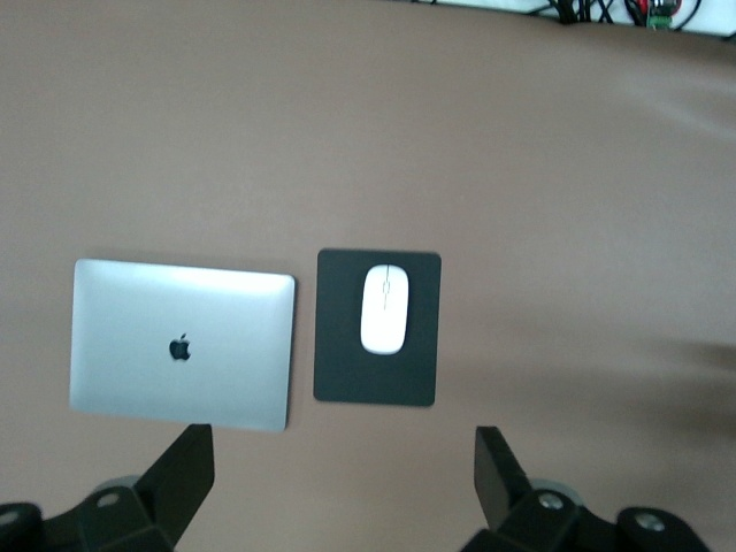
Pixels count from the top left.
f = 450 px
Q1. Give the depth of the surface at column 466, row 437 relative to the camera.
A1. 60 centimetres

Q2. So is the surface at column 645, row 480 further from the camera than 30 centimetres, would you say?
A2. yep

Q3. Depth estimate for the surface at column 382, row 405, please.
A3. 60 centimetres

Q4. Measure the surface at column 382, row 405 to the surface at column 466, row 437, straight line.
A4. 12 centimetres

